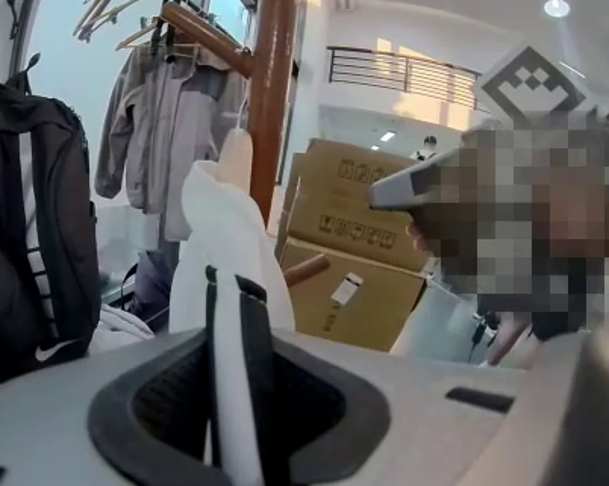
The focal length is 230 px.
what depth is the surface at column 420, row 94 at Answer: Around 412.8 cm.
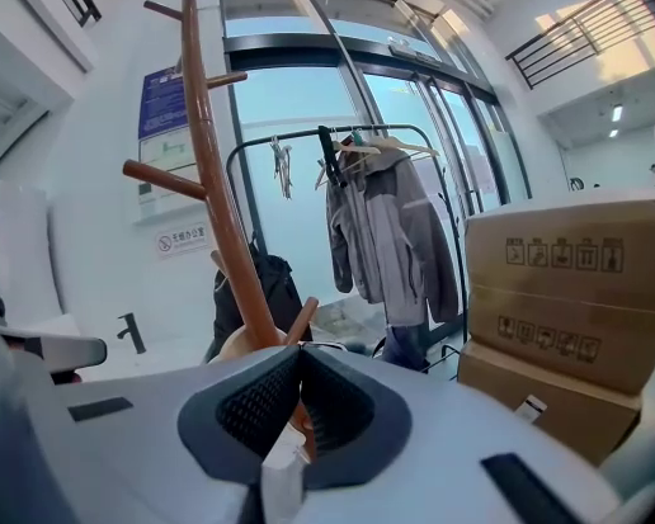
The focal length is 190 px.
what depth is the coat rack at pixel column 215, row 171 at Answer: Around 17.0 cm.
